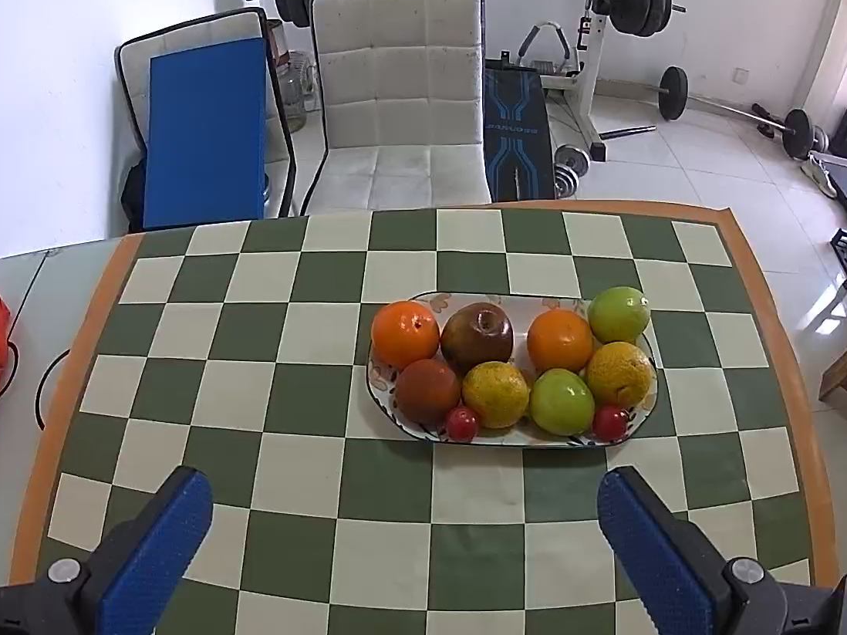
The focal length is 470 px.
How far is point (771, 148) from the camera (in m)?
1.89
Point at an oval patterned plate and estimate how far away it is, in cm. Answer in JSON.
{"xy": [521, 307], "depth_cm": 46.2}
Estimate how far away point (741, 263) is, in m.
0.51
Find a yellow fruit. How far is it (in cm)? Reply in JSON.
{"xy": [495, 387], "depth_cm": 37.1}
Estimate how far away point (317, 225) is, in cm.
57.1
